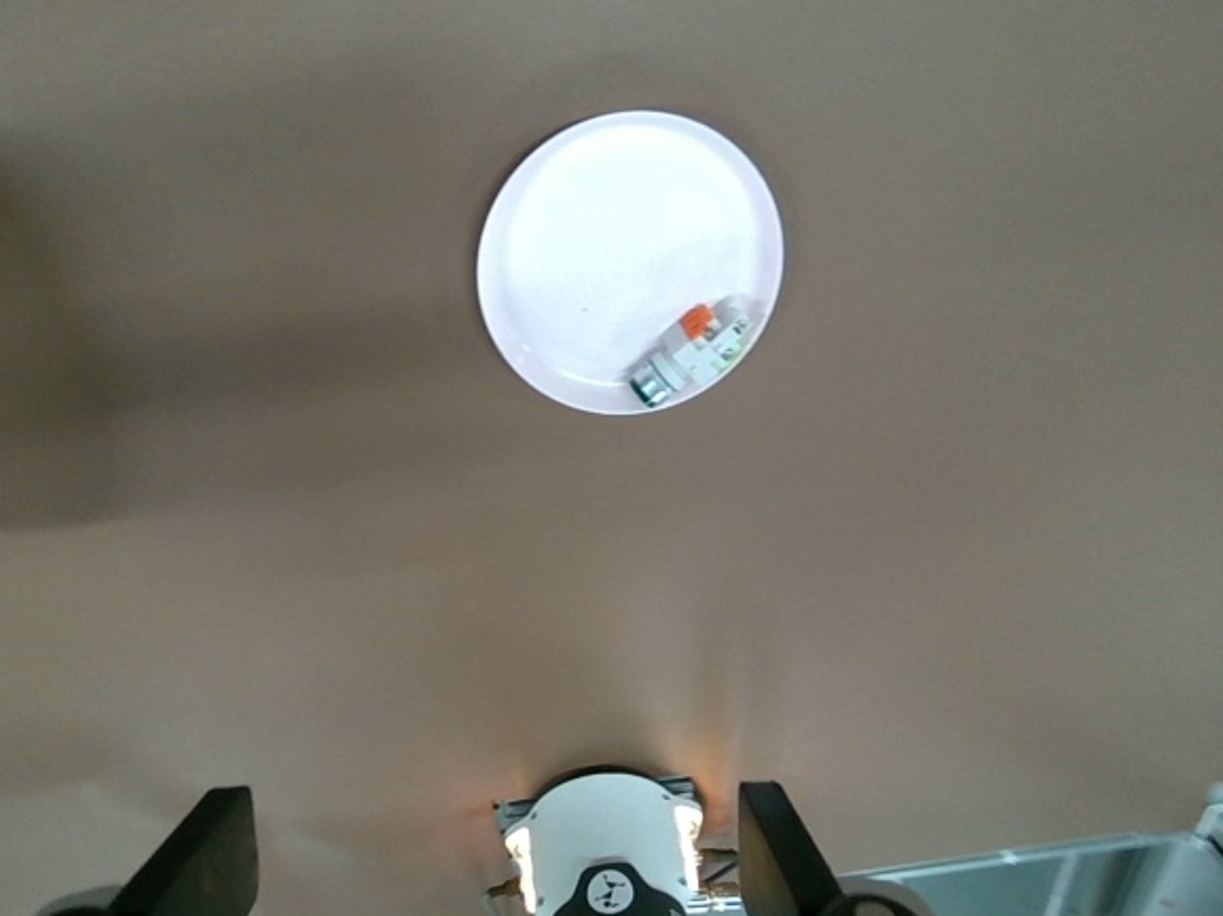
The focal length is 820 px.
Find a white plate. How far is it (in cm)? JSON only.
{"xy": [637, 218], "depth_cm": 49.4}
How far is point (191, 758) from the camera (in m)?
0.710
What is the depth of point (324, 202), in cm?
47.7
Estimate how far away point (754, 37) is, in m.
0.447
